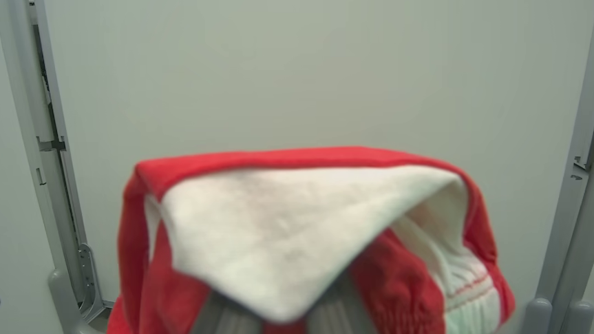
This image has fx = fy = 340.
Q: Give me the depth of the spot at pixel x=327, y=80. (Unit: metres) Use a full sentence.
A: The distance between the lens and the spot at pixel x=327, y=80 is 0.577 metres.
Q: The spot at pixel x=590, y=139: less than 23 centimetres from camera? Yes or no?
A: no
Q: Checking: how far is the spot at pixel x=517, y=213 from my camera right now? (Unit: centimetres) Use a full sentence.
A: The spot at pixel x=517, y=213 lies at roughly 58.6 centimetres from the camera.
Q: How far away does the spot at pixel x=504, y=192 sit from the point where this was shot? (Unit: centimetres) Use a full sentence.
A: The spot at pixel x=504, y=192 appears at a camera distance of 58.1 centimetres.
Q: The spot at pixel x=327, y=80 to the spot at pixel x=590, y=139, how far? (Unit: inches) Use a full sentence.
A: In the real scene, the spot at pixel x=327, y=80 and the spot at pixel x=590, y=139 are separated by 16.5 inches, point to point.
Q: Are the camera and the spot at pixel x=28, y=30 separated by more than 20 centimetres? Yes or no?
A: yes
